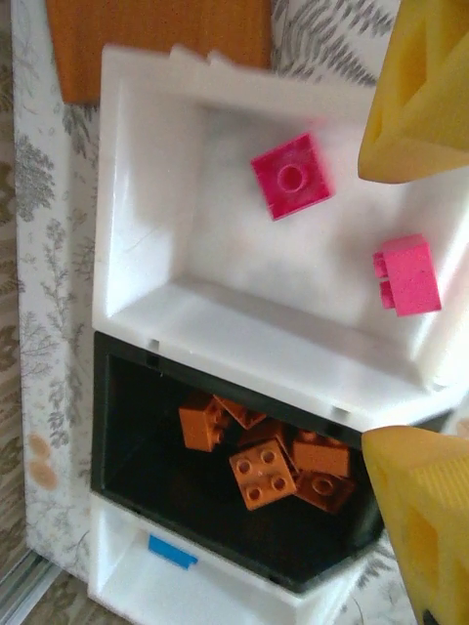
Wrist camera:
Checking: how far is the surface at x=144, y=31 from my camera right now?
18.9 centimetres
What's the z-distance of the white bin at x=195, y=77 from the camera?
13.2 centimetres
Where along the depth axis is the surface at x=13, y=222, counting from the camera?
30.0 centimetres
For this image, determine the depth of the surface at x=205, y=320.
19.8 centimetres
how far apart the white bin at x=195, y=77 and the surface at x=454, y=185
13.0 centimetres
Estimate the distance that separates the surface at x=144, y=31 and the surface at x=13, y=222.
18.4 centimetres
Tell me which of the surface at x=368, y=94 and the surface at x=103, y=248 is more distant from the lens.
the surface at x=103, y=248
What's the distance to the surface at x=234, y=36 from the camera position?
17.6 centimetres
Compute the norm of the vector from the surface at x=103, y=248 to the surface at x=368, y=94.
11.9 centimetres
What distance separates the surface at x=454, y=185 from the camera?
18.0 centimetres
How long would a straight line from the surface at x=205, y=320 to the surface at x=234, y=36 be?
13.6 centimetres
